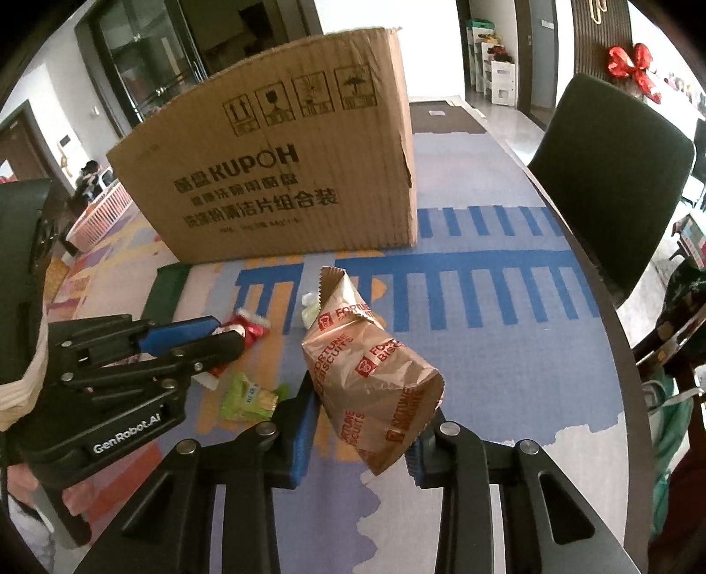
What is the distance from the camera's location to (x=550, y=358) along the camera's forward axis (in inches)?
5.08

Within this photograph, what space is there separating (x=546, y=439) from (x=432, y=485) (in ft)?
0.30

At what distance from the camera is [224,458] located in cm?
6.4

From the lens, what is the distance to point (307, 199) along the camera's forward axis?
0.16 metres

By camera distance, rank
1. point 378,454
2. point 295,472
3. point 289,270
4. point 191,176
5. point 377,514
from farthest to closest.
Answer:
point 289,270, point 191,176, point 377,514, point 378,454, point 295,472

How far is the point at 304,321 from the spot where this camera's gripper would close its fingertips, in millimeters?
54

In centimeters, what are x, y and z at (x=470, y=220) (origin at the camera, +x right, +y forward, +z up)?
(9.2, 20.2, 6.8)

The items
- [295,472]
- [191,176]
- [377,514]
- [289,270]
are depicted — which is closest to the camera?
[295,472]

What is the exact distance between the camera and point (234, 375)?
0.16 m

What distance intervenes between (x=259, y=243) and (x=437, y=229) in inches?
5.54

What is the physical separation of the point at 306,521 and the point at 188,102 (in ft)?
0.78

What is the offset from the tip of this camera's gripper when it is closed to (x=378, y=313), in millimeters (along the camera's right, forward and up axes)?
(12, 42, 31)

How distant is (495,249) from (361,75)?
5.86 inches

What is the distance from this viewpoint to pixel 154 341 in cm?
12.8

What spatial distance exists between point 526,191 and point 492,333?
165 mm

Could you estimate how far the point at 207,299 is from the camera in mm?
210

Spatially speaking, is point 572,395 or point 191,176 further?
point 191,176

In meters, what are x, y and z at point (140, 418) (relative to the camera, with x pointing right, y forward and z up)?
(-0.076, 0.066, -0.040)

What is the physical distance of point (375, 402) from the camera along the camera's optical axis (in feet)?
0.26

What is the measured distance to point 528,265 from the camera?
0.549ft

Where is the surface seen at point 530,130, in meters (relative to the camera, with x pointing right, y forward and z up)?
(1.677, 1.825, 1.676)

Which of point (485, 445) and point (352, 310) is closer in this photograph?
point (485, 445)

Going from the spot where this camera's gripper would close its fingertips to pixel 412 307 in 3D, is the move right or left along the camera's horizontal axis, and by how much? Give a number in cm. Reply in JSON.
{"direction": "right", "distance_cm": 3.4}

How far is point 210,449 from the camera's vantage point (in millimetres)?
66

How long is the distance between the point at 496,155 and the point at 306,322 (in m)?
0.29

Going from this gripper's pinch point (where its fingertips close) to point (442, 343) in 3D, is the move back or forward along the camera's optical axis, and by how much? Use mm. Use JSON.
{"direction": "forward", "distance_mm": 21}
